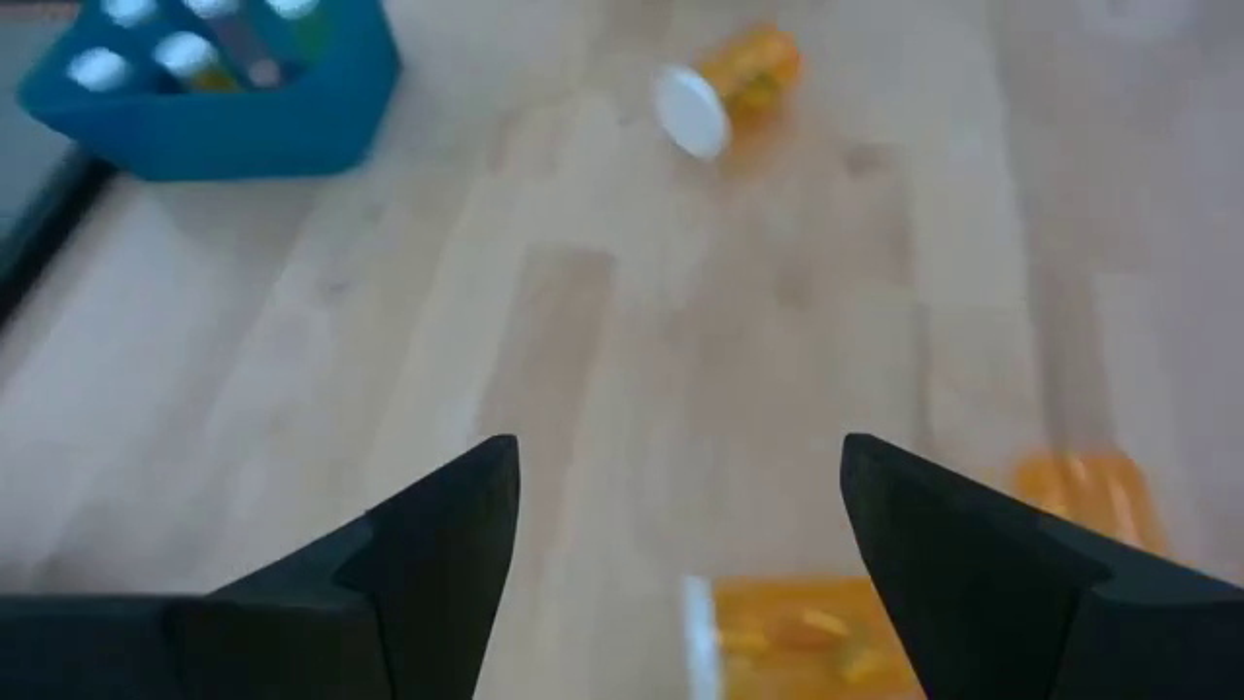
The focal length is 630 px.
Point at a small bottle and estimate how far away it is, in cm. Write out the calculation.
Position in the image: (720, 96)
Edge pixels: (664, 124), (800, 62)
Size in pixels = √((800 − 664)² + (124 − 62)²) = 149 px
Physical size ≈ 7.7 cm
Distance from the camera = focal length × physical size ÷ size in pixels = 630 × 7.7 ÷ 149 = 32.6 cm
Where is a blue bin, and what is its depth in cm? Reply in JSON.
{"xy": [296, 129], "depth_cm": 34.2}
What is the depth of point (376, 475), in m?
0.278
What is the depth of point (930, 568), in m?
0.081
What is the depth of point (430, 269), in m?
0.329
